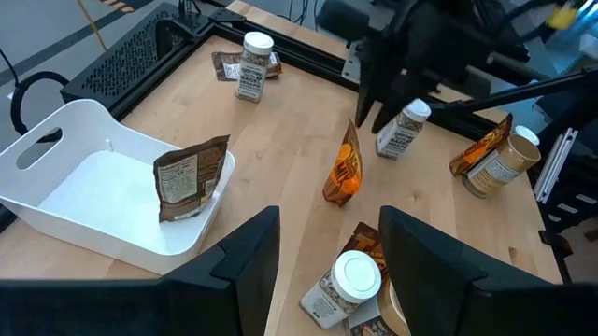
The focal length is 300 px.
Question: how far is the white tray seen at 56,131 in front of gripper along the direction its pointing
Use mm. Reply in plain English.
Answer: Still 227 millimetres.

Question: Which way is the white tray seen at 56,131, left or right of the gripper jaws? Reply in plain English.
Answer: Pretty sure it's left.

